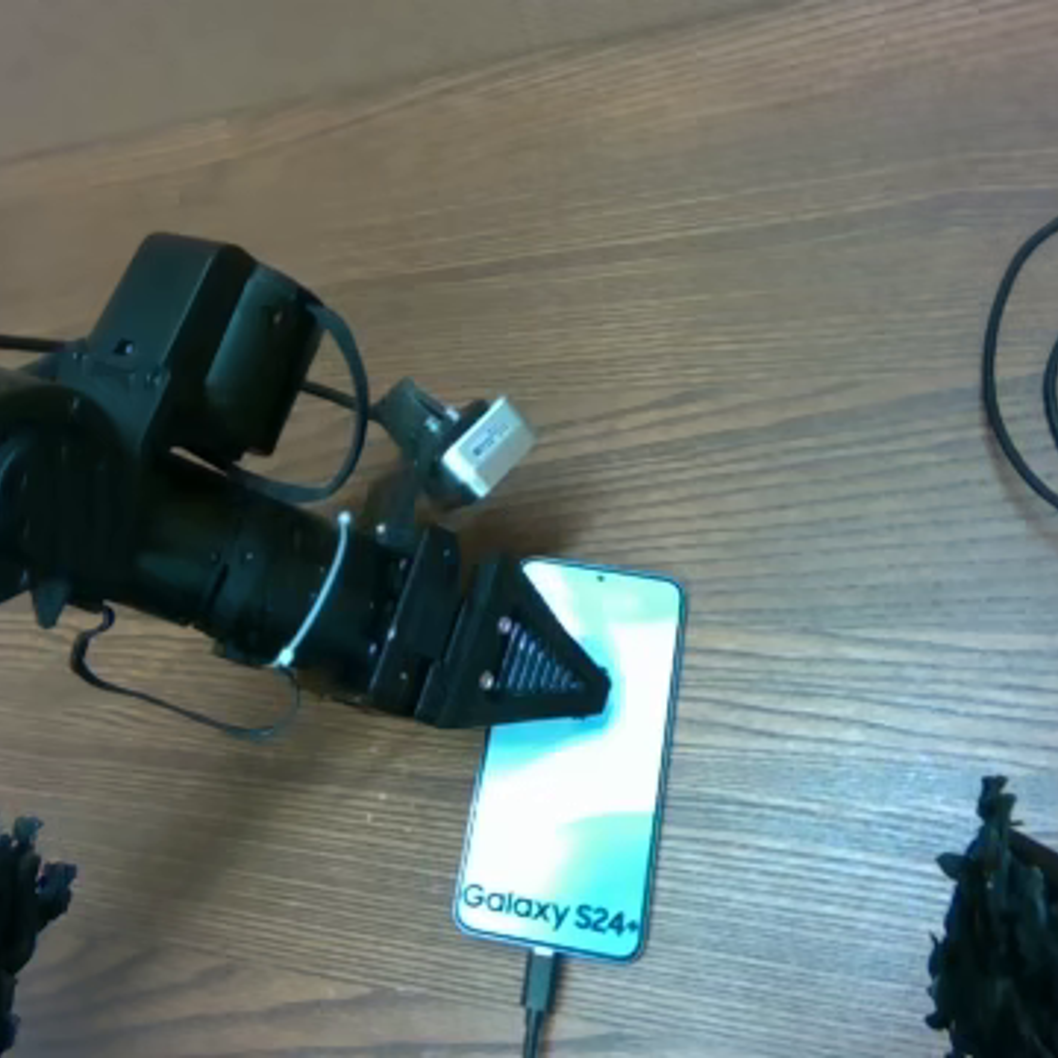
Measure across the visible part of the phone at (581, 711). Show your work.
Physical size ≈ 15.9 cm
Endpoints: (545, 947), (603, 569)
Size in pixels = √((603 - 545)² + (947 - 569)²) = 382 px
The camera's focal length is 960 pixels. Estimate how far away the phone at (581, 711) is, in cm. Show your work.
Depth = focal length · physical size / size in pixels = 960 · 15.9 / 382 = 40.0 cm
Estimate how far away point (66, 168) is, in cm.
72.5
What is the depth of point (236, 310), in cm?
31.4
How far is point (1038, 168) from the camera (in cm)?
44.7
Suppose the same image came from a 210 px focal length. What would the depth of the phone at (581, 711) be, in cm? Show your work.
Depth = focal length · physical size / size in pixels = 210 · 15.9 / 382 = 8.7 cm
